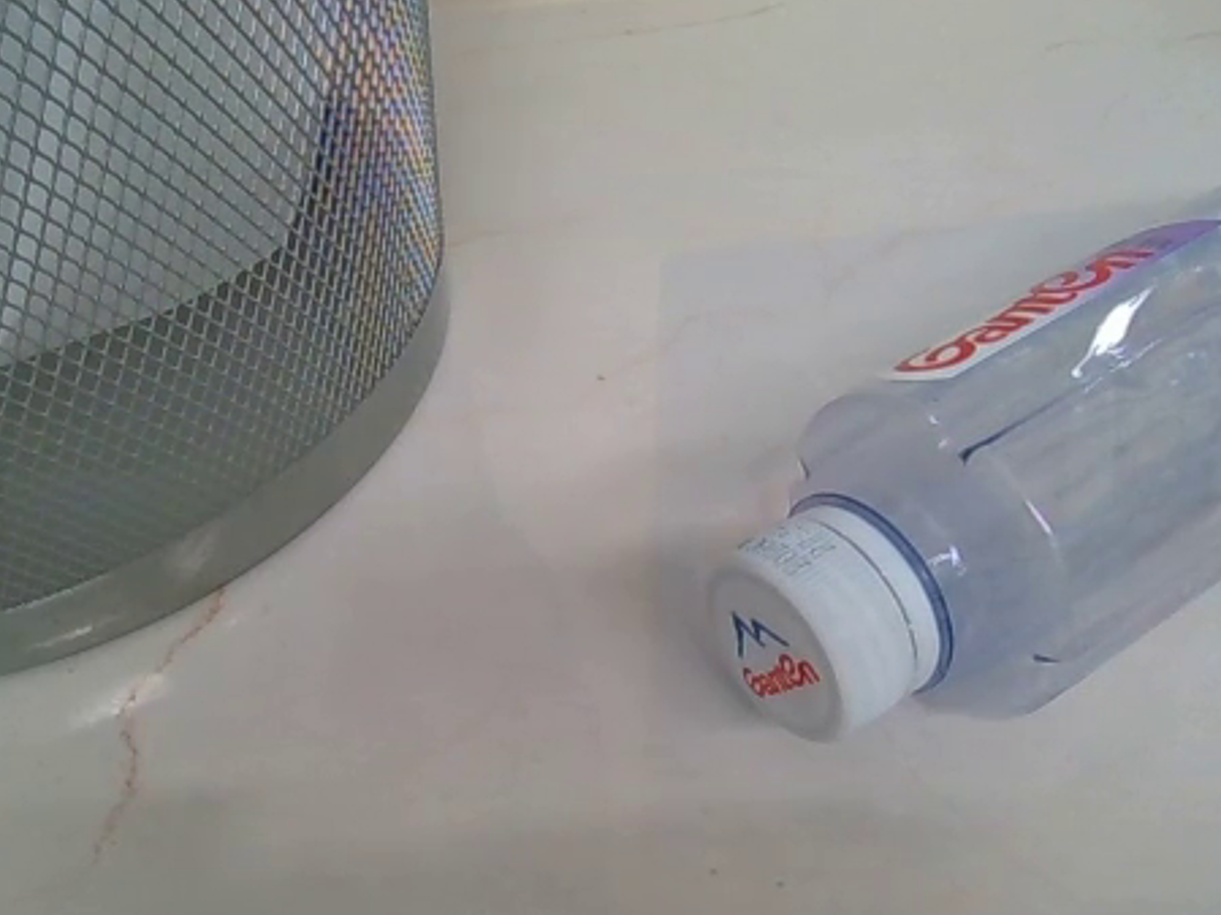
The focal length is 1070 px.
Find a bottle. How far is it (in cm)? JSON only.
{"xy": [1016, 500], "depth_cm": 14.6}
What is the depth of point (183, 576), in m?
0.192
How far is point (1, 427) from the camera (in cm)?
15.4
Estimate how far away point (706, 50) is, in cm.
33.5
